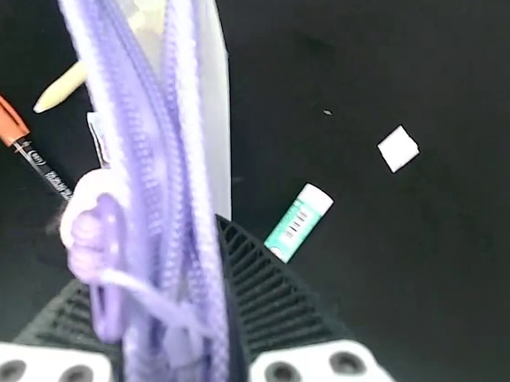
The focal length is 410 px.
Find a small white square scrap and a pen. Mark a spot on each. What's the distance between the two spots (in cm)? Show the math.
Small white square scrap: pixel (399, 149), depth ~ 29.0 cm
Pen: pixel (67, 91), depth ~ 26.3 cm
Gap across the image ~ 22.7 cm
Depth gap = 29.0 - 26.3 = 2.7 cm
Distance = sqrt(gap across the image**2 + depth gap**2) = sqrt(22.7**2 + 2.7**2) = 22.9 cm
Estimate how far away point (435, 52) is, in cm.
28.6
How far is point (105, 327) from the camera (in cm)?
8.7
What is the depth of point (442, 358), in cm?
30.4
